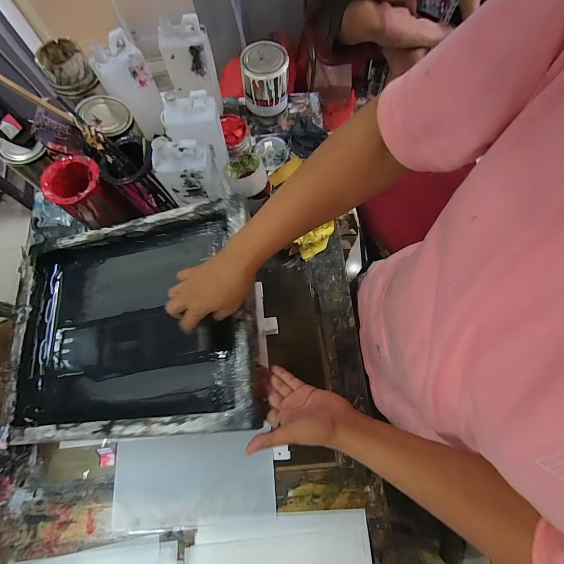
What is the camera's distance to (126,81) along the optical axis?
24.06 inches

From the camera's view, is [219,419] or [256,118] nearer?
[219,419]

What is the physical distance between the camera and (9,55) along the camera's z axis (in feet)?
5.071

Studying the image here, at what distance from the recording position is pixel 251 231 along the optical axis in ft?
1.195

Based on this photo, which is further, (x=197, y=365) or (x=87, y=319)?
(x=87, y=319)

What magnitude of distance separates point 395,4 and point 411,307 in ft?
4.417

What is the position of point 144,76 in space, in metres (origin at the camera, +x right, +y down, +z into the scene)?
(-0.295, -0.439, 0.630)

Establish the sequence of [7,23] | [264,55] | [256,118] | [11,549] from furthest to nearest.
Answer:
[7,23] > [256,118] > [264,55] > [11,549]

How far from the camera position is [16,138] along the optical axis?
60.9cm

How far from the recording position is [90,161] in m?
0.572

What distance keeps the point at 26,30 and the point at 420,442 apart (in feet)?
8.390

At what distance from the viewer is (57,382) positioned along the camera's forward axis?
566mm

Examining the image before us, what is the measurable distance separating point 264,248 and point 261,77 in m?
0.509

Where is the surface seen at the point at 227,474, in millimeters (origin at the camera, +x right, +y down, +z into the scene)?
(-102, 359, 535)

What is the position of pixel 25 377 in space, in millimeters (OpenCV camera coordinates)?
(-504, 189, 556)

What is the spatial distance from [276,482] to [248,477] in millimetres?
51

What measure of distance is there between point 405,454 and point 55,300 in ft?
2.358

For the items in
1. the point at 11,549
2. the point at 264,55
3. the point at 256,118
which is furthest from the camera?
the point at 256,118

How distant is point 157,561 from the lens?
485mm

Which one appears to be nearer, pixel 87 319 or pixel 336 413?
pixel 336 413

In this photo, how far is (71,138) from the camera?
59.7 centimetres

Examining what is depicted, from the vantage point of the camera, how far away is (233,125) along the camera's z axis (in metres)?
0.688

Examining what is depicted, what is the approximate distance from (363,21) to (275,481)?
5.028ft
